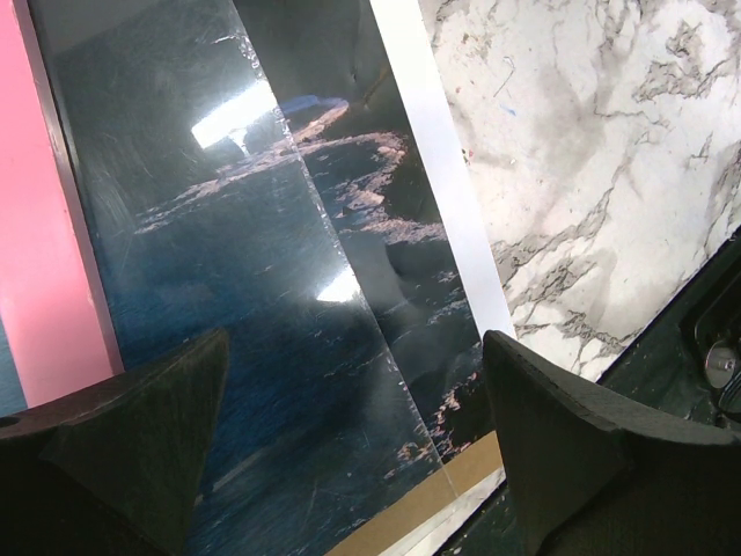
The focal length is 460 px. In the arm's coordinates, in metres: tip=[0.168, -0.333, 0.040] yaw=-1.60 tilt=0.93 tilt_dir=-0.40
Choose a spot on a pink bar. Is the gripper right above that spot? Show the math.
Pink bar: pixel (54, 315)
Spot straight below the gripper: (329, 332)
Error right in the image ≈ -0.084 m
Error up in the image ≈ 0.010 m
Image right, in the arm's axes = (cos(yaw), sin(yaw)) = (cos(-1.60), sin(-1.60)) = (-0.029, -1.000)
Image up, in the arm's axes = (-sin(yaw), cos(yaw)) = (1.000, -0.029)
Move = error right × image right + error up × image up = -0.084 × (-0.029, -1.000) + 0.010 × (1.000, -0.029) = (0.012, 0.084) m
Target = tip + move = (0.168, -0.333) + (0.012, 0.084) = (0.180, -0.249) m
Length of the move = √(0.012² + 0.084²) = 0.085 m
Lined up (within 0.02 m)? 0.085 ≥ 0.02, so no
